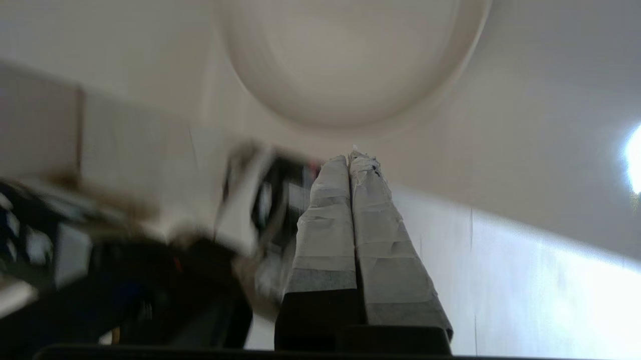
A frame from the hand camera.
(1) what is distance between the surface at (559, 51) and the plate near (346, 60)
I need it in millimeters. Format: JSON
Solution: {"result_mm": 146}
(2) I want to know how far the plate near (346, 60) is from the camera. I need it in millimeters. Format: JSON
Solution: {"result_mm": 253}
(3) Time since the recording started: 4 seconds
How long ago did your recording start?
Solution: The recording started 4 seconds ago.
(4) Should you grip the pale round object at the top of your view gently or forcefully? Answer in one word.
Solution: Gently
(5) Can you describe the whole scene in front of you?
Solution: My closed gripper fingers, wrapped in pale tape, point up into the middle of the view. Beyond them is a pale surface with a round, cream-coloured object at the top, and a blurry clutter of dark and light items fills the left side. A bright glare shows on the right.
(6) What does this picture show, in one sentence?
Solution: It shows a tape-wrapped gripper in front of a pale surface with a round, plate-like object on it and blurry clutter to the left.
